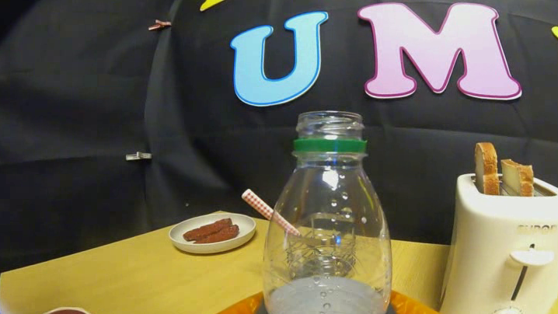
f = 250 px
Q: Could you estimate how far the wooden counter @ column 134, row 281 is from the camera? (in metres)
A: 0.356 metres.
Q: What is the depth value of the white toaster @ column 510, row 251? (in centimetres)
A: 11.6 centimetres.
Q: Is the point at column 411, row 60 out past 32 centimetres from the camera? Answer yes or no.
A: Yes.
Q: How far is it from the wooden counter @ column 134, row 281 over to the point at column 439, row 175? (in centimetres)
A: 63.3 centimetres.
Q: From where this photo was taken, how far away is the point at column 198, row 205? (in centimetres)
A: 92.6 centimetres.
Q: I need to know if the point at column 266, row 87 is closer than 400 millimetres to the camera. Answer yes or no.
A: No.
